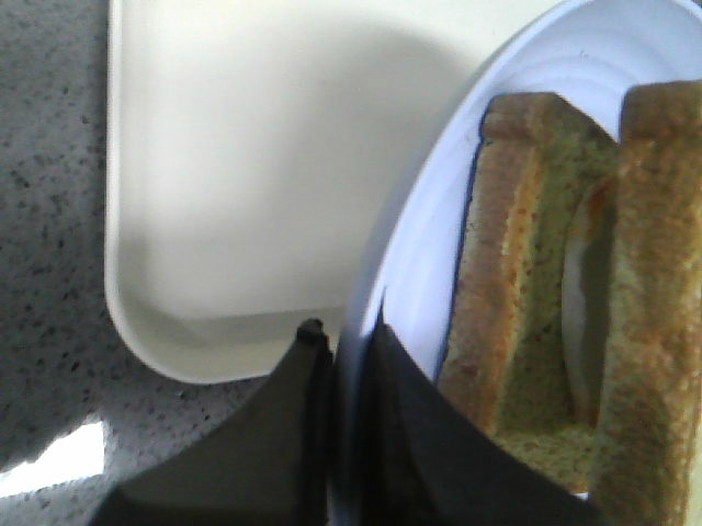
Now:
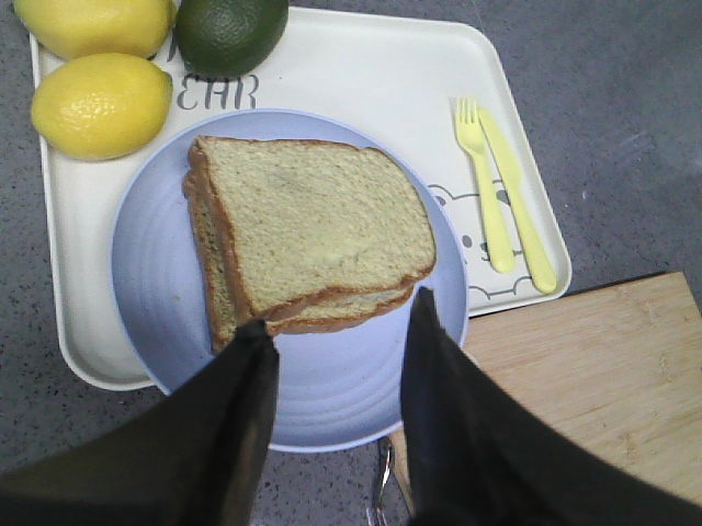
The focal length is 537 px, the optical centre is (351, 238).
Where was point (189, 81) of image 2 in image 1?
out of view
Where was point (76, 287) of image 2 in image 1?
[130, 186]
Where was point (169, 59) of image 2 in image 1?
out of view
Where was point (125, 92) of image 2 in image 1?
out of view
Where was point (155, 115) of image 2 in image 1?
out of view
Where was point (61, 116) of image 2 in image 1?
out of view
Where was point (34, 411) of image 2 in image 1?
[40, 382]
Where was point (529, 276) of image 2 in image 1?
hidden
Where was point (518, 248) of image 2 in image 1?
hidden
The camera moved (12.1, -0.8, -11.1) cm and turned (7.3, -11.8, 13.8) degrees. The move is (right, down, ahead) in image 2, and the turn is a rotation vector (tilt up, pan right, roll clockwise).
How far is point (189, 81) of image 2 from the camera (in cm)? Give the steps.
Match in image 1: out of view, so can't triangulate
Estimated depth ≈ 37.9 cm
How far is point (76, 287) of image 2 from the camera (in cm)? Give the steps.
Match in image 1: (130, 186)
Lens distortion: small
Without the rotation = (130, 186) rotated by (-7.3, 11.8, -13.8) degrees = (252, 293)
Parallax in x = 252 − 76 = 176 px
Pixels from centre = 252 − 351 = -99 px
Depth = (focal length × move right − pixels from centre × move ahead) ÷ parallax = (537 × 12.1 − (-99) × (-11.1)) ÷ 176 = (6497.7 − 1098.9) ÷ 176 = 5398.8 ÷ 176 = 30.7 cm
